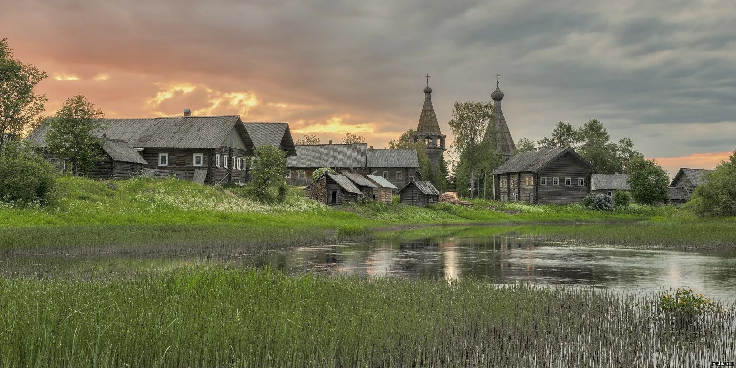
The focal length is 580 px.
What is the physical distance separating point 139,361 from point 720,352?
7834 millimetres

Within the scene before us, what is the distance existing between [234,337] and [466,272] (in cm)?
1261

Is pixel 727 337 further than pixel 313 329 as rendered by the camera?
Yes

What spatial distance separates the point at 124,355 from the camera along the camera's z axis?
20.6ft

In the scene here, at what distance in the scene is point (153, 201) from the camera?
37.8 meters

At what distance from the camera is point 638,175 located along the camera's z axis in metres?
67.9

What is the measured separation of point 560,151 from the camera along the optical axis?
2731 inches

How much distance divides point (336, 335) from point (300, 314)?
0.99 meters

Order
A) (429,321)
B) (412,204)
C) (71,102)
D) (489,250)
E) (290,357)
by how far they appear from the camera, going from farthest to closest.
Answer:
(412,204)
(71,102)
(489,250)
(429,321)
(290,357)

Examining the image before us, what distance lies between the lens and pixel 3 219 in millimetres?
27172

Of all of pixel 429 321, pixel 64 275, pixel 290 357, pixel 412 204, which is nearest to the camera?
pixel 290 357

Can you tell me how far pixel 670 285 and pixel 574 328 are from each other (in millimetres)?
7887

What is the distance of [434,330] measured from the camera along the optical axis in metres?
8.49

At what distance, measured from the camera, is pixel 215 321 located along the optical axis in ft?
24.7

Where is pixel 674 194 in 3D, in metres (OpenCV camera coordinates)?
(38.60, 1.38, 72.38)

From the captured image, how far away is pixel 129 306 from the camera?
8.33m

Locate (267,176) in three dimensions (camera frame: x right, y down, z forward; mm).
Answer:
(-8110, -566, 46438)

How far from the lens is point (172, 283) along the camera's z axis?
10648 mm

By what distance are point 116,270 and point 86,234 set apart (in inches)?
373

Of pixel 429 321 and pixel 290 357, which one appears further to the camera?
pixel 429 321

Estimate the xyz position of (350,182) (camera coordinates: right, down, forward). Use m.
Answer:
(-1.66, -0.12, 54.69)

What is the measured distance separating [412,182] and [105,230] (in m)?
42.1

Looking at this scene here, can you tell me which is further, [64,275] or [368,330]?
[64,275]
